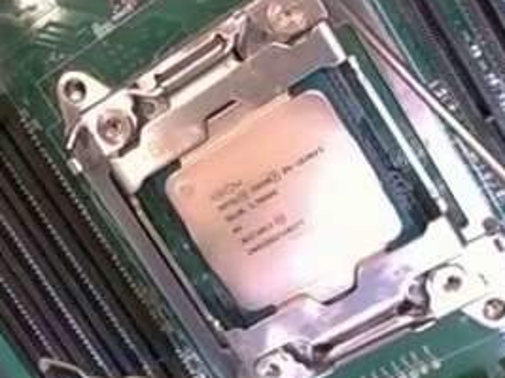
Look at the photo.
<question>When the cpu is moved to the metal-framed socket, does it go right or left in the photo?</question>
<answer>Left.</answer>
<question>To head to the cpu, should the metal-framed socket move down or up in the image?</question>
<answer>Down.</answer>
<question>Does the cpu have a width larger than 0.7 inches? (Y/N)</question>
<answer>Y.</answer>
